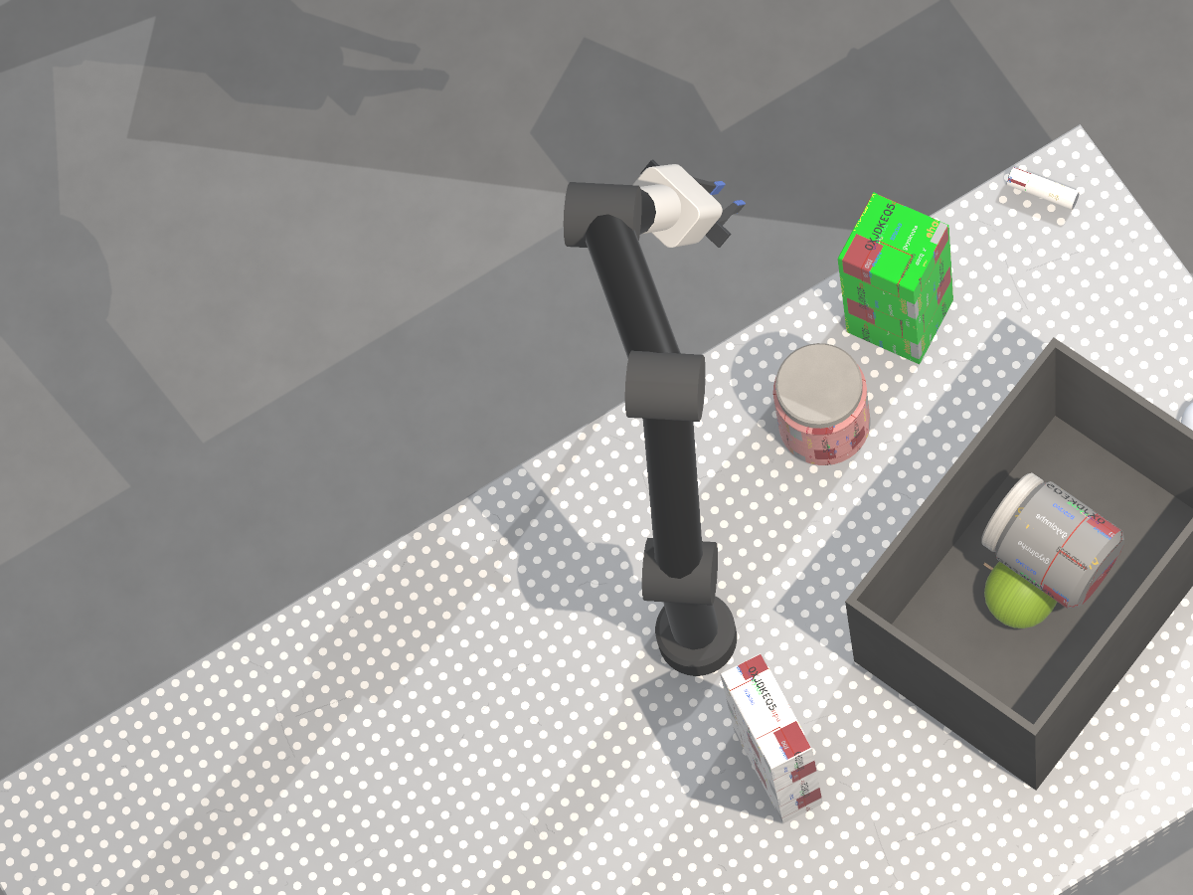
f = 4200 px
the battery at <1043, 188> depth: 12.7 feet
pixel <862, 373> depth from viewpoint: 12.3 feet
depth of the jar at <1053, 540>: 11.8 feet
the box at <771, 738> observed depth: 11.6 feet
